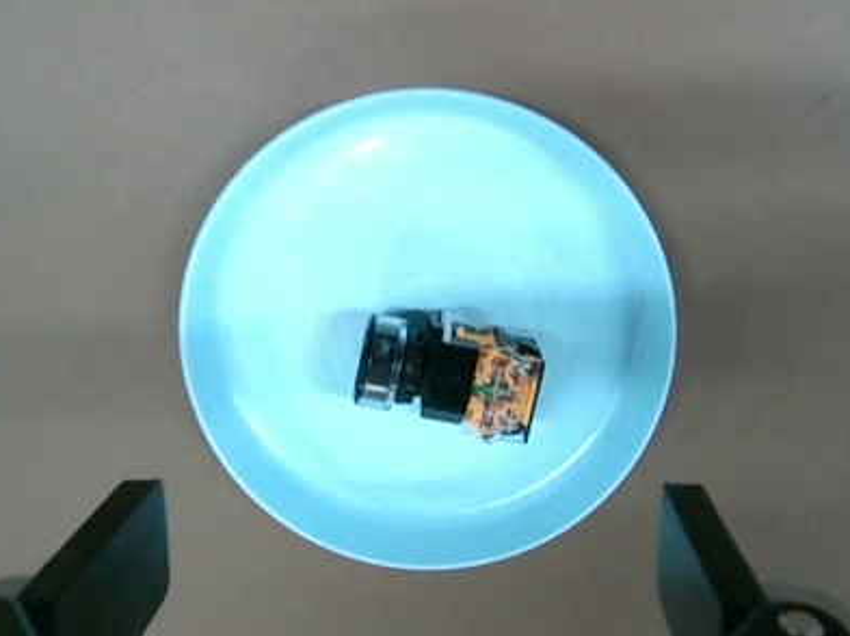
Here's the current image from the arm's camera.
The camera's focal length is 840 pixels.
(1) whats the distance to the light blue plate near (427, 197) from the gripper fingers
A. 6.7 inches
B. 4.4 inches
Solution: A
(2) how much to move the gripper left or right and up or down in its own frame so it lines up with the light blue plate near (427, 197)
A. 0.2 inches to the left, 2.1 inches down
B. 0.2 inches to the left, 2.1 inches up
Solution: B
